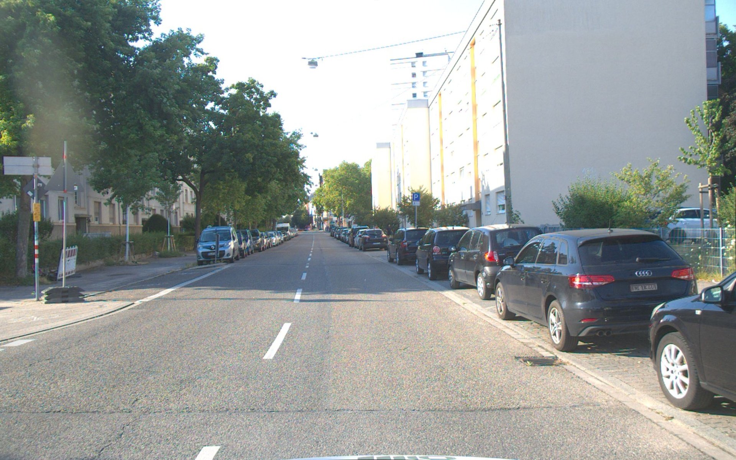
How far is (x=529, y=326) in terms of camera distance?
10011mm

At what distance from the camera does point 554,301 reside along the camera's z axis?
8183 millimetres

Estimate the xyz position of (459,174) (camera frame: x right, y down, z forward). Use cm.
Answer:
(767, -438, 5548)

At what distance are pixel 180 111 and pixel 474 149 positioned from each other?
31.7 meters

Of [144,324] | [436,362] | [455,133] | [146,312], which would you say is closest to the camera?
[436,362]

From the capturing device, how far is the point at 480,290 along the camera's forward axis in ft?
43.5

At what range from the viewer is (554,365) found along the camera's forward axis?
290 inches

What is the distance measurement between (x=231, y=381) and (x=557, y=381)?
3.42 m

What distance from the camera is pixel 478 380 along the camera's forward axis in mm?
6498

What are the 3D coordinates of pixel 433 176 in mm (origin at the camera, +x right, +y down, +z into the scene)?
(7074, -5661, 73332)

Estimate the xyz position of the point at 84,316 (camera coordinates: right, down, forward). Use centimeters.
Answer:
(-547, 162, 1168)

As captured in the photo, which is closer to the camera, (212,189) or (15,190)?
(15,190)

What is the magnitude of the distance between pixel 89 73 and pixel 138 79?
1.60 metres

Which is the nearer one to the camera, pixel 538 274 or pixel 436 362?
pixel 436 362

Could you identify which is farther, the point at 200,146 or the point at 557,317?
the point at 200,146

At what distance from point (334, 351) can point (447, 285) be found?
29.8 feet

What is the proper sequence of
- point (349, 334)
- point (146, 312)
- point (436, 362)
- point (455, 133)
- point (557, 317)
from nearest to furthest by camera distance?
point (436, 362)
point (557, 317)
point (349, 334)
point (146, 312)
point (455, 133)

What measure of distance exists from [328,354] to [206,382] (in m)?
2.01

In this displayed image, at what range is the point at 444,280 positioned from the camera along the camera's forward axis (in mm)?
18909

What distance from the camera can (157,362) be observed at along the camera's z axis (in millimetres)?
7354

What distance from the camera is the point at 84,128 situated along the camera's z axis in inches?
688

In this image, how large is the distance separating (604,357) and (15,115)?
1648 cm

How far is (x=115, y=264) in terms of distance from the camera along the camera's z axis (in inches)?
1146
